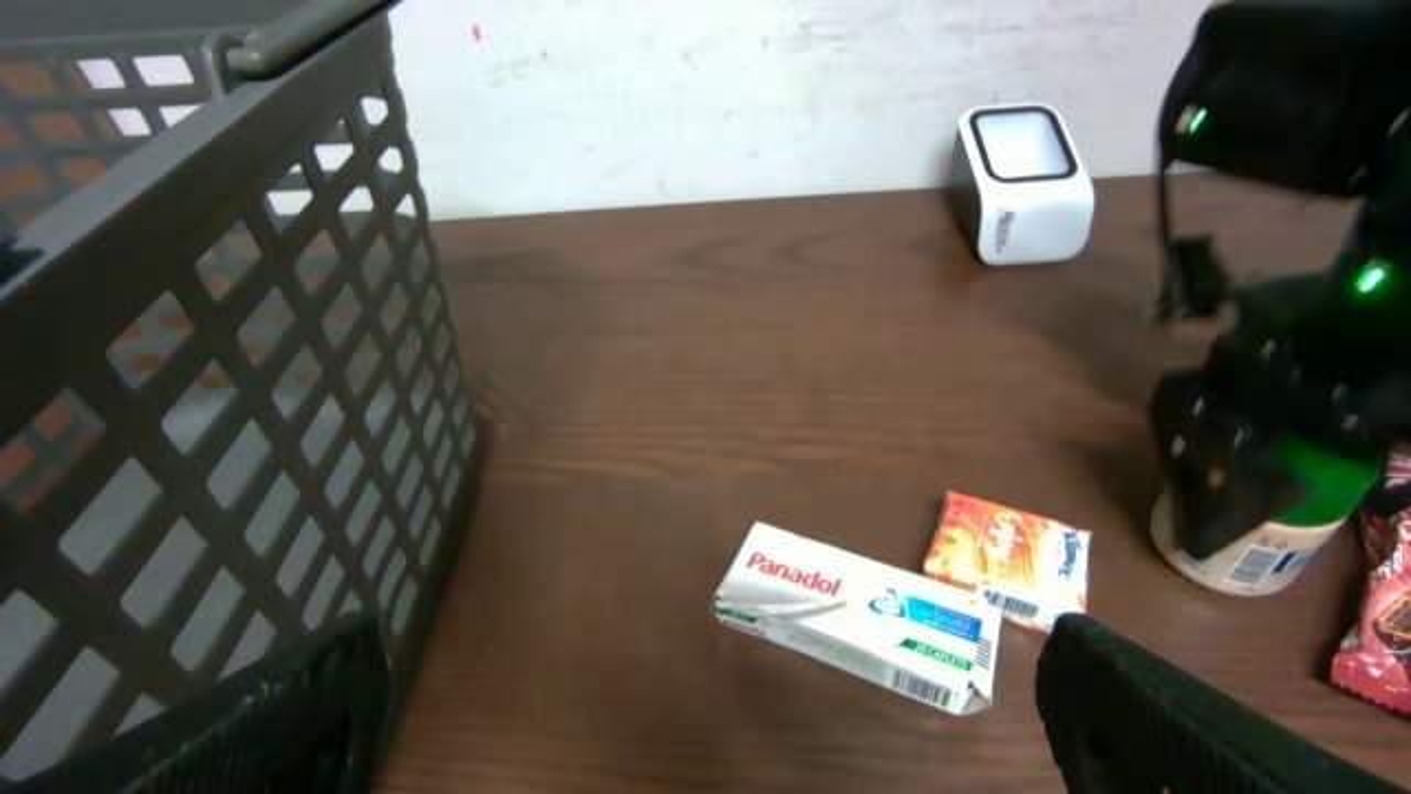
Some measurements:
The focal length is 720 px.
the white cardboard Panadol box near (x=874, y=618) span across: 2.1 inches
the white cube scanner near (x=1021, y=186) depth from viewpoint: 21.1 inches
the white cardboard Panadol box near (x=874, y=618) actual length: 5.0 inches
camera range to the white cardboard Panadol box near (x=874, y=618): 13.1 inches
